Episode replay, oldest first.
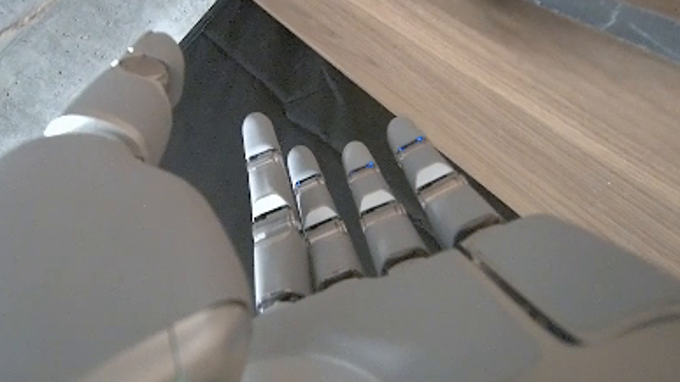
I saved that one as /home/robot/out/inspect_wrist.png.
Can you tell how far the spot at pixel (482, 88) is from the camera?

32.3 centimetres

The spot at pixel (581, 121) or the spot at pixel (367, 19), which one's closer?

The spot at pixel (581, 121)

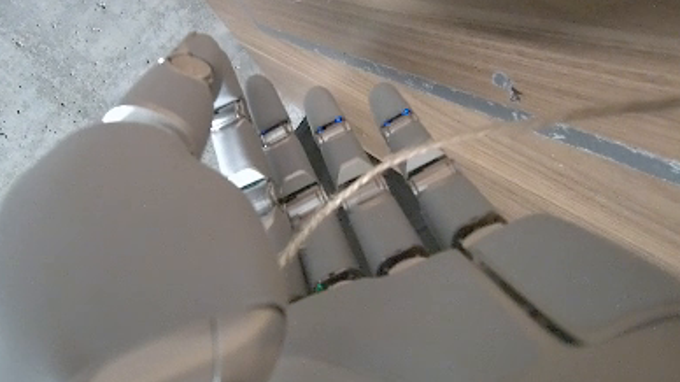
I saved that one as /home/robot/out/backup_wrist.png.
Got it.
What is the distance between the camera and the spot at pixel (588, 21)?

17.9 centimetres

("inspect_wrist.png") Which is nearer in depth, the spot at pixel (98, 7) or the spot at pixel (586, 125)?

The spot at pixel (586, 125)

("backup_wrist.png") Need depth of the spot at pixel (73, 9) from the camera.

59.7 centimetres

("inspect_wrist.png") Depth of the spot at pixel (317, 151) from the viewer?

55.4 centimetres

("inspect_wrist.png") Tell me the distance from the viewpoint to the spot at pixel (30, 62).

72.2 centimetres

